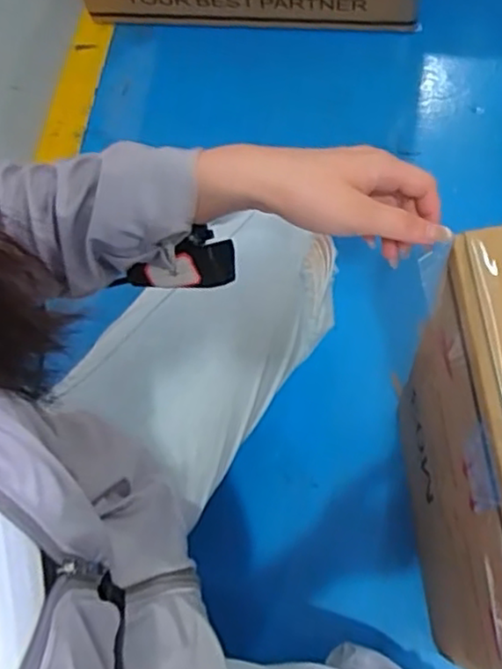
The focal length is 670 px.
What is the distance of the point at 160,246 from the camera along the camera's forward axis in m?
0.438

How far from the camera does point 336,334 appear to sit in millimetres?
929

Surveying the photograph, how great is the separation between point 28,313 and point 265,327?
1.130ft

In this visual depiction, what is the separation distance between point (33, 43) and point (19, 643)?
1.867 meters

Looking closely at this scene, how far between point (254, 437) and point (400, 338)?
0.234 metres

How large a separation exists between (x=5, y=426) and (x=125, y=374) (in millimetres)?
315

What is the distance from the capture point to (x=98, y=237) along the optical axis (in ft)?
1.365

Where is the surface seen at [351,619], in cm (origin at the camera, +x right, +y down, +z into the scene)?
(12.3, 32.5, 83.6)

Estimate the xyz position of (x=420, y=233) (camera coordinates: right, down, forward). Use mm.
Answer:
(107, -64, 404)

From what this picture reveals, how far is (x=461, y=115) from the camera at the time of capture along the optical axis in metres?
1.060

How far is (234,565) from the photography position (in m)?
0.874

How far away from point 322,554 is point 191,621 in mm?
370

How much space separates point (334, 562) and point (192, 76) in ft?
2.714

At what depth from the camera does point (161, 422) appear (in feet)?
2.010

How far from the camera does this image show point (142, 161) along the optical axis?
417 mm

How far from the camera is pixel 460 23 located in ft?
3.493

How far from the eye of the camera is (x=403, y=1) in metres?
1.009

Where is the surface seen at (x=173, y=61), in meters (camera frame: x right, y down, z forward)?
(-0.137, -0.493, 1.159)
